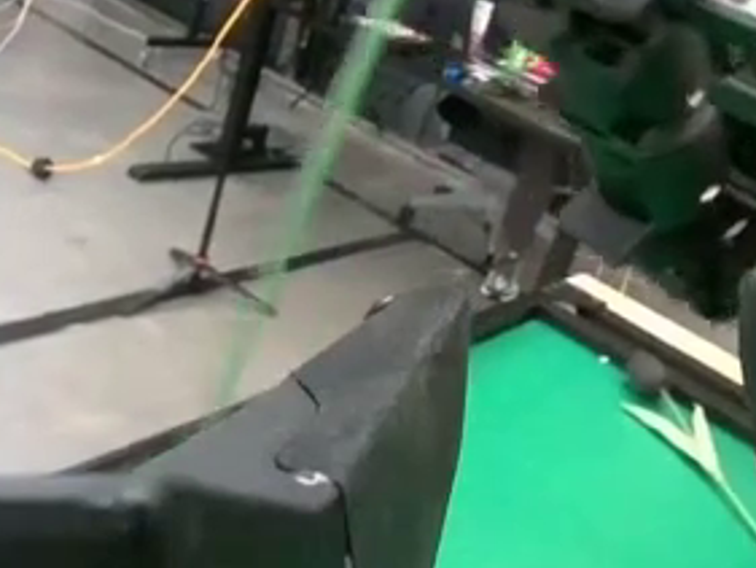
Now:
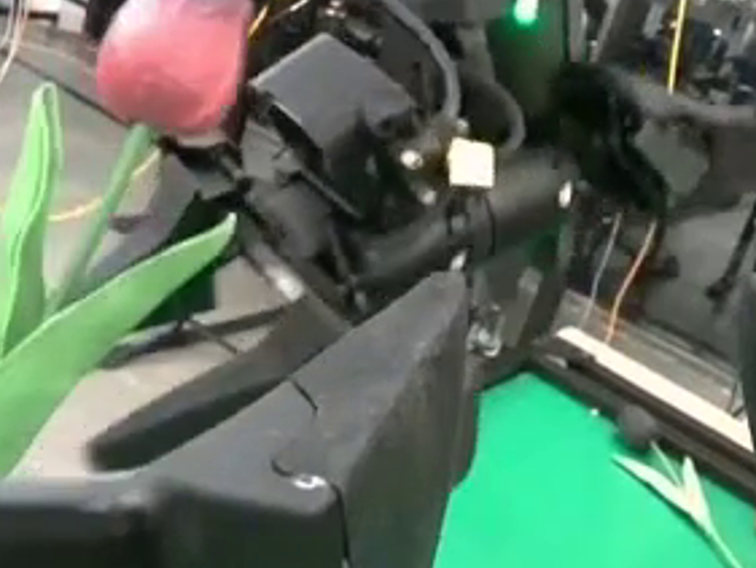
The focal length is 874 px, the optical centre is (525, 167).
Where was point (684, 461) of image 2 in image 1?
[694, 409]
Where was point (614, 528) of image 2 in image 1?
[621, 476]
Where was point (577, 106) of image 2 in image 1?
moved
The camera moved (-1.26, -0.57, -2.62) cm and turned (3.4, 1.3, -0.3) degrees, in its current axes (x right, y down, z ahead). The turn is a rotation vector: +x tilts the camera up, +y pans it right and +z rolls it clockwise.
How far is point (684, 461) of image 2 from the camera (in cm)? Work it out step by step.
Match in image 1: (694, 409)
Lens distortion: small
Corrected for the turn = (694, 409) rotated by (-3.4, -1.3, 0.3) degrees = (675, 466)
Disparity in x = 675 - 684 = -9 px, too small to triangulate
Depth ≈ 80.0 cm
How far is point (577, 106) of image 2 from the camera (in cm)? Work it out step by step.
Match in image 1: it moved, so can't triangulate
Depth ≈ 35.6 cm
